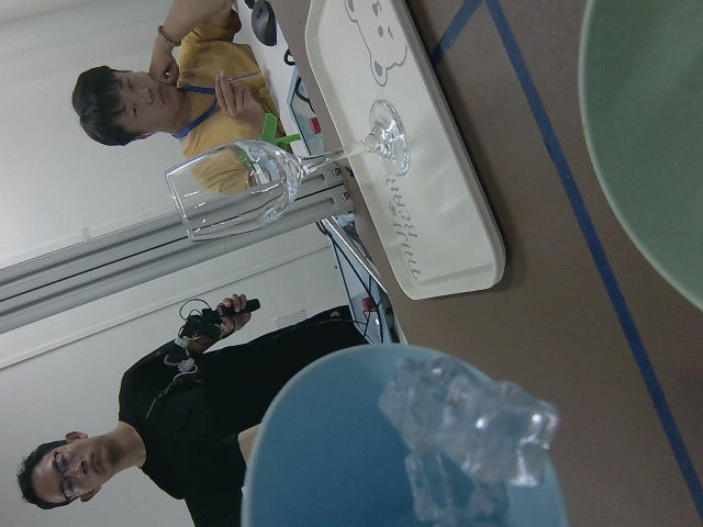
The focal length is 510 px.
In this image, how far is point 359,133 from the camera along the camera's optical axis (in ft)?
1.743

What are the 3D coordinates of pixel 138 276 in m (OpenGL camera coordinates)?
(-0.242, -0.011, -0.581)

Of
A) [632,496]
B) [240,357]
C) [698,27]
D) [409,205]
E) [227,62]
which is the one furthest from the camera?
[240,357]

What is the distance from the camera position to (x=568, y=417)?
0.360 meters

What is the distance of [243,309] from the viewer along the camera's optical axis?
55.52 inches

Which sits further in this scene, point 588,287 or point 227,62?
point 227,62

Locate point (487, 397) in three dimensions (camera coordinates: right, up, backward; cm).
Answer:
(5.0, -4.9, -19.0)

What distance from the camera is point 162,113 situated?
1.412 m

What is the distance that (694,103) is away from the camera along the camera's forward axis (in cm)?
16.8

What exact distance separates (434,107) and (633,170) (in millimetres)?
195

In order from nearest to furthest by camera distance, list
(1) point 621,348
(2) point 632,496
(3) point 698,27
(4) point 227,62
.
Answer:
1. (3) point 698,27
2. (1) point 621,348
3. (2) point 632,496
4. (4) point 227,62

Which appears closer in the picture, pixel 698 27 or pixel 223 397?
pixel 698 27

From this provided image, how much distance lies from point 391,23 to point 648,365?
0.290m

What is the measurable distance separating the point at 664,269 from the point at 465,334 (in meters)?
0.321

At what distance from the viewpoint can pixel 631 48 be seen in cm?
16.0

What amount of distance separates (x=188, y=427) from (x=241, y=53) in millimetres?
1007

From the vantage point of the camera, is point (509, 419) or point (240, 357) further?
point (240, 357)

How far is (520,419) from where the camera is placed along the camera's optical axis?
0.184 m

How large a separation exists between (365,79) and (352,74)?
1.28 inches

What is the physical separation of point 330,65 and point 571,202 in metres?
0.350

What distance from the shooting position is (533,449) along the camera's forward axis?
0.179 metres

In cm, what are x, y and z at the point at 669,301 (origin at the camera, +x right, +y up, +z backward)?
(14.8, -1.6, -23.8)

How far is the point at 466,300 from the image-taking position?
1.457 ft
